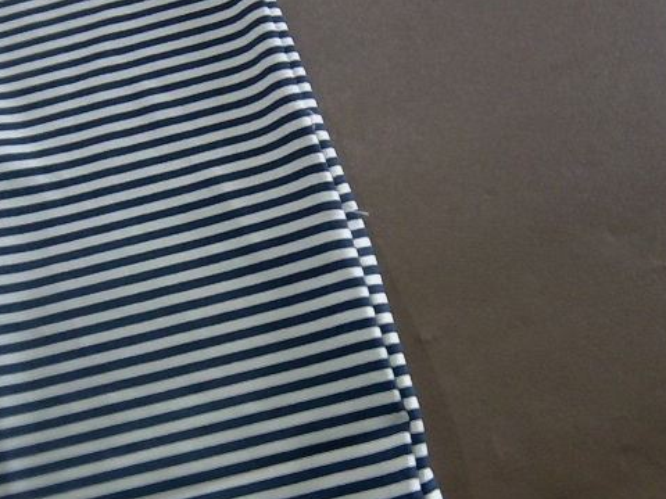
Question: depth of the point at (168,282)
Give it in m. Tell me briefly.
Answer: In camera coordinates, the point at (168,282) has a depth of 0.200 meters.

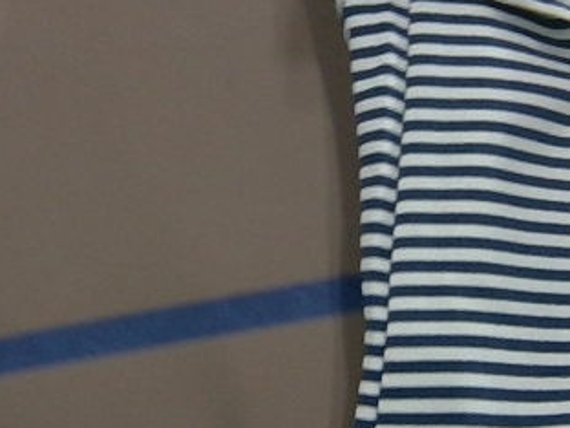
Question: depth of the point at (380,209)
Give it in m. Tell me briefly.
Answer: In camera coordinates, the point at (380,209) has a depth of 0.244 meters.

